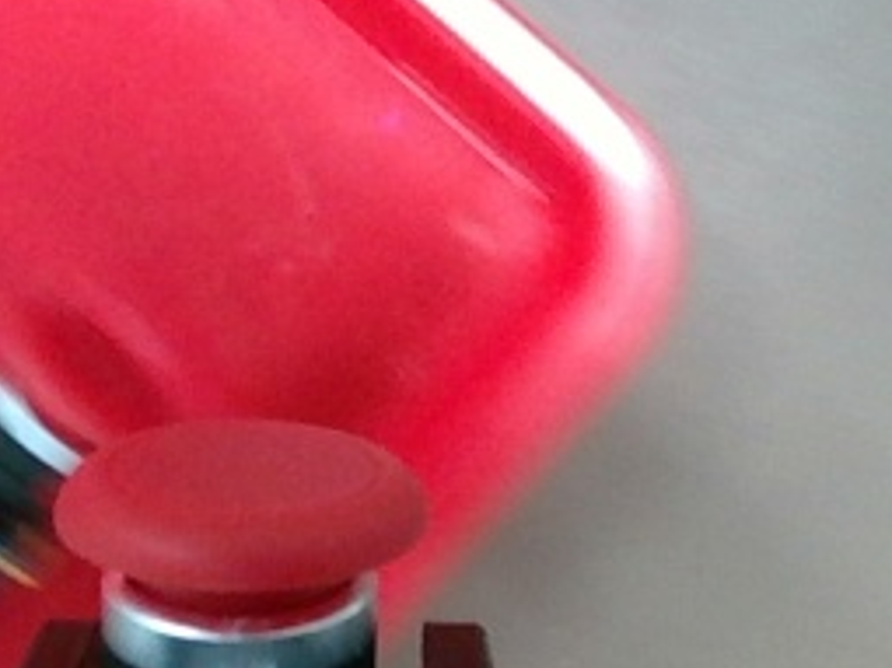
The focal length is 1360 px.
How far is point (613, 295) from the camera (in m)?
0.27
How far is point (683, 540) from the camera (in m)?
0.30
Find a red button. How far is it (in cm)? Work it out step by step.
Pixel: (211, 512)
Endpoints: (57, 514), (425, 514)
Span in the image = 425 - 57 = 368 px
Actual span ≈ 3.9 cm
Distance from the camera = focal length * actual span / span in the image = 1360 * 3.9 / 368 = 14.4 cm
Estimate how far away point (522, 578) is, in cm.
30.5
